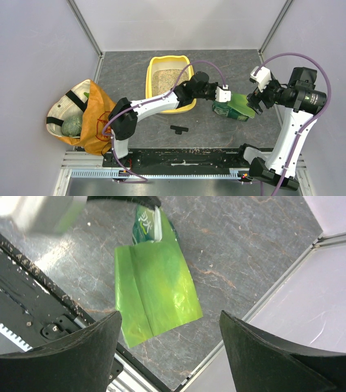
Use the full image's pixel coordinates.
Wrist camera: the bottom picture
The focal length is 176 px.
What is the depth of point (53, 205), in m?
0.101
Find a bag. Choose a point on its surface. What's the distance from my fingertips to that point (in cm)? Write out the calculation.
Where the fingertips would meet: pixel (169, 315), depth ≈ 14.9 cm
Bag: pixel (155, 286), depth ≈ 23.7 cm
Ahead = object depth - fingertip depth = 23.7 - 14.9 = 8.8 cm
Right of the fingertips ≈ -2.1 cm
Down from the fingertips ≈ -2.8 cm
Total distance = √(ahead² + right² + down²) = √(8.8² + (-2.1)² + (-2.8)²) = 9.5 cm
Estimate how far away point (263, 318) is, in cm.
54.0
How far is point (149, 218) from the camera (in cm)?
27.8
